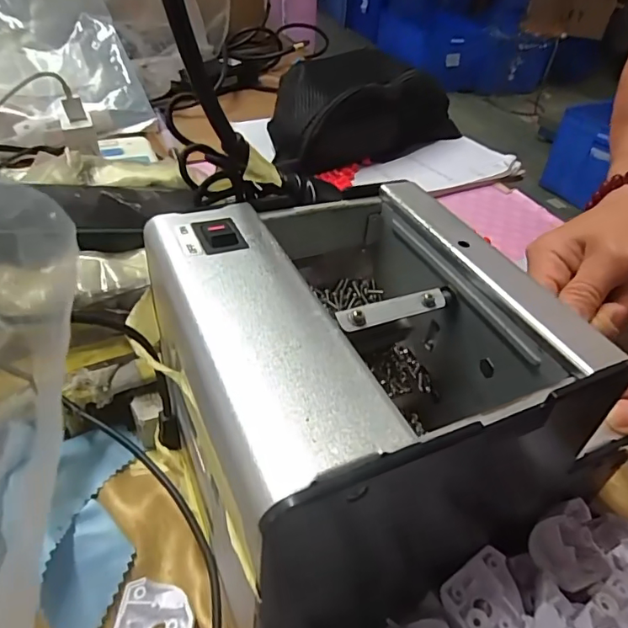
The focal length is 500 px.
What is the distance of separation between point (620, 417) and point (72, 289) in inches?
10.47

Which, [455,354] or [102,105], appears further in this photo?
[102,105]

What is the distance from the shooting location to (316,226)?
0.712ft

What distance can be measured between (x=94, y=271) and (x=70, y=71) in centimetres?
39.7

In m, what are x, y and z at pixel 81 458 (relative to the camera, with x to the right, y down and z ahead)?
(-0.114, 0.071, 0.255)

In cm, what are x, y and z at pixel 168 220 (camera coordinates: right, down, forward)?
(-5.3, -3.5, 18.4)

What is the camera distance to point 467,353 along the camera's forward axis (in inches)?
7.70

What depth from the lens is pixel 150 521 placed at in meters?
0.25

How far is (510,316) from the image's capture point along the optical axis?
16.8cm

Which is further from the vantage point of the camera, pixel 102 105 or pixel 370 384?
pixel 102 105

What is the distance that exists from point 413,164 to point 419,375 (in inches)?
16.48

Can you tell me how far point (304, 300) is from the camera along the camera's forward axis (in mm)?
155

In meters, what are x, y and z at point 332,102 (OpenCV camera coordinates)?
(0.020, -0.217, 0.504)

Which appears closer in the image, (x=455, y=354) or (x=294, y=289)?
(x=294, y=289)

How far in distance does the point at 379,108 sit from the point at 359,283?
378 mm

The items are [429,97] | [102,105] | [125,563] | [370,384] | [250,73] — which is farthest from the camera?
[250,73]

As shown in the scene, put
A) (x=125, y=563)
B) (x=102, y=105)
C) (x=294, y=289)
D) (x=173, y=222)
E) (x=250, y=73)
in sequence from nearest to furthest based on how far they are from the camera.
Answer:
(x=294, y=289)
(x=173, y=222)
(x=125, y=563)
(x=102, y=105)
(x=250, y=73)

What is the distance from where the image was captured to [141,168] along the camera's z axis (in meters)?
0.36

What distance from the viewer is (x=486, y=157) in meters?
0.61

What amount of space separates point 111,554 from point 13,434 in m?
0.07

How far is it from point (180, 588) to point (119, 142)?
0.42m

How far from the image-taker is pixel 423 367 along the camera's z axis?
0.740 feet

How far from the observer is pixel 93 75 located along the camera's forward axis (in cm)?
54.6
